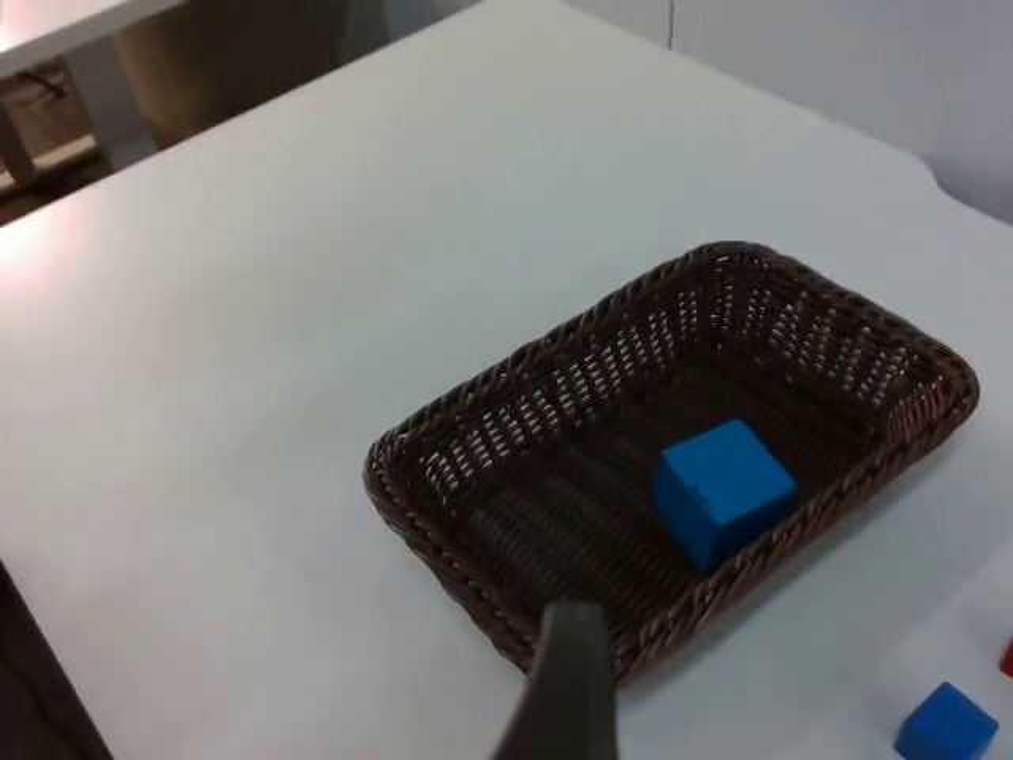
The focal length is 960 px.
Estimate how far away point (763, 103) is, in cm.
87.4
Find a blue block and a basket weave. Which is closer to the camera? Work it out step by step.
Blue block: pixel (722, 490), depth ≈ 49.2 cm
Basket weave: pixel (515, 483), depth ≈ 58.4 cm
Compare the depths: 49.2 < 58.4
Closer: blue block
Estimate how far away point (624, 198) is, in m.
0.79
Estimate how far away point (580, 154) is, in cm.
84.1
